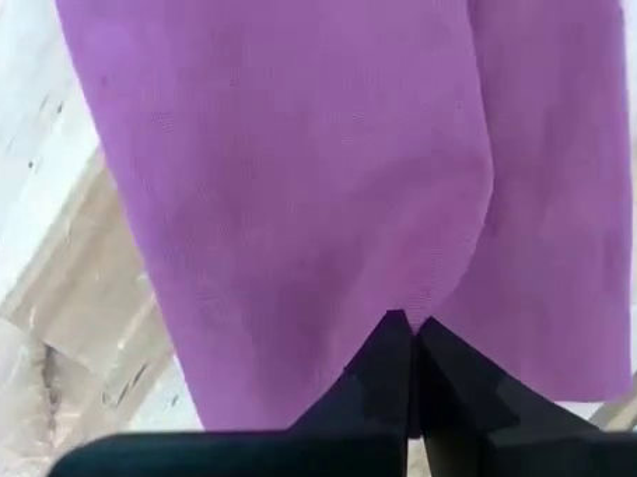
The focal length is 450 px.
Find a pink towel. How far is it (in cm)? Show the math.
Location: (366, 147)
Edge pixels: (128, 214), (629, 214)
Size in pixels = 629 - 128 = 501 px
Actual size ≈ 14.0 cm
Distance from the camera = focal length · actual size / size in pixels = 450 · 14.0 / 501 = 12.6 cm
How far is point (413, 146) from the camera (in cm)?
12.2
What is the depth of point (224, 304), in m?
0.131
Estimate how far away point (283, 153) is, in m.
0.122
